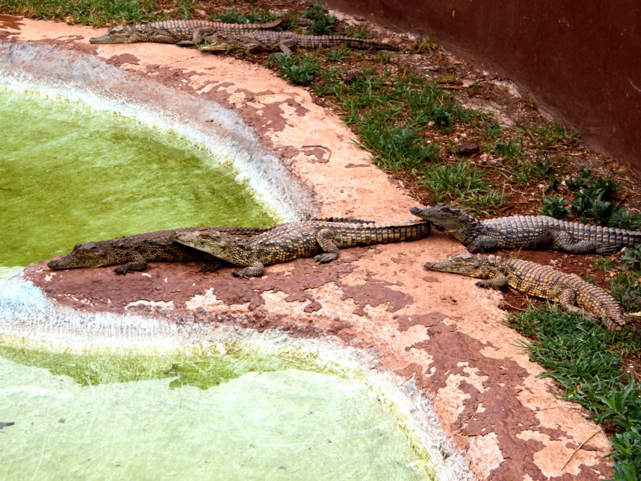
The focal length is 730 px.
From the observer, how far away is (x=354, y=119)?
726cm

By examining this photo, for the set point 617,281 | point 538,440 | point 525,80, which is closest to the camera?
point 538,440

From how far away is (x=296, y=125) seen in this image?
712cm

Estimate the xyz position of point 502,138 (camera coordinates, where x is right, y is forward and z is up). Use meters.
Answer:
(1.74, 7.06, 0.98)

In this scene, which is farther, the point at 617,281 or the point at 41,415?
the point at 617,281

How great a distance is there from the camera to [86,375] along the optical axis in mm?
4494

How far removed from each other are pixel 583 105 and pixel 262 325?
4.00m

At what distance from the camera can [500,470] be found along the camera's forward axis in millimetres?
3384

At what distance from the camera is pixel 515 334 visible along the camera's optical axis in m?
4.34

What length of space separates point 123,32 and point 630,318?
23.4 ft

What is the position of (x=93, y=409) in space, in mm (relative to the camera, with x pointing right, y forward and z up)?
(-1314, 4225, -976)

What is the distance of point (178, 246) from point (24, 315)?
3.67 feet

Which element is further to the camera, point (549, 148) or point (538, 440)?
point (549, 148)

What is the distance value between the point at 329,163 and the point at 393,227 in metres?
1.31

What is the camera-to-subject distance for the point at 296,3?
10.8m

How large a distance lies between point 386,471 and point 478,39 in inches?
231

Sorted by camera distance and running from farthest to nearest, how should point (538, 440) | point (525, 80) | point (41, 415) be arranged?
1. point (525, 80)
2. point (41, 415)
3. point (538, 440)

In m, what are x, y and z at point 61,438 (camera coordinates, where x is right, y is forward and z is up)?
(-1.42, 4.02, -1.09)

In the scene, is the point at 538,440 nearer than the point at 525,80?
Yes

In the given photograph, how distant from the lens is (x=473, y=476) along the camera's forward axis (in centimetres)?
346

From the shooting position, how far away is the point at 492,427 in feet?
11.8

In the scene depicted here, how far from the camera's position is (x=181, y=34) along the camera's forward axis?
30.9ft

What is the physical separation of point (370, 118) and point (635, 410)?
14.3ft
